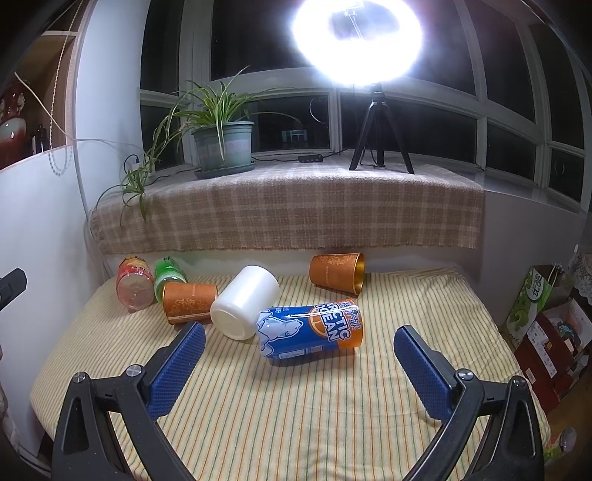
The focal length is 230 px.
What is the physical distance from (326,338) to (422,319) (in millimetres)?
169

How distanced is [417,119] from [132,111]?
1266mm

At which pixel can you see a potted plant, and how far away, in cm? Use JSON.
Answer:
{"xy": [221, 144], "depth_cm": 36.4}

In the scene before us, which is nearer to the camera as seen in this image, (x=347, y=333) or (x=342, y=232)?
(x=347, y=333)

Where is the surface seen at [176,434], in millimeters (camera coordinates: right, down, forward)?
(-137, 202, 170)

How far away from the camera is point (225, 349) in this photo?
0.963 feet

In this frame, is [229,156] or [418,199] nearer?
[418,199]

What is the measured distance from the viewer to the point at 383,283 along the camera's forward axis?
40.1 cm

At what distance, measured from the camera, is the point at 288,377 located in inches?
9.89

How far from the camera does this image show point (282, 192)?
0.372m

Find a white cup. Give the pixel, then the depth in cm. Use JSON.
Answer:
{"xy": [244, 302], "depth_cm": 29.2}

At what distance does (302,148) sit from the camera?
3.443 ft

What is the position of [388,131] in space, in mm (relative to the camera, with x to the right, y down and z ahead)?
(458, -628, 962)

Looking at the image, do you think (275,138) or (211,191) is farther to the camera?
(275,138)

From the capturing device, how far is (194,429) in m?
0.181

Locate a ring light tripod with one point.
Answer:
(379, 133)

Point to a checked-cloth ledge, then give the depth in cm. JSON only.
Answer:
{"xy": [289, 211], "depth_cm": 38.7}

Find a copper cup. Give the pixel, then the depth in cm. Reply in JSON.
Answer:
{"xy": [189, 302], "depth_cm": 31.2}

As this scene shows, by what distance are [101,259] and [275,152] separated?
0.906m

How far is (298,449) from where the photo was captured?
168mm

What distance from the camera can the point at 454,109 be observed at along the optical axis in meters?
0.824

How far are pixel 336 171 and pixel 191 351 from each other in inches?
14.84
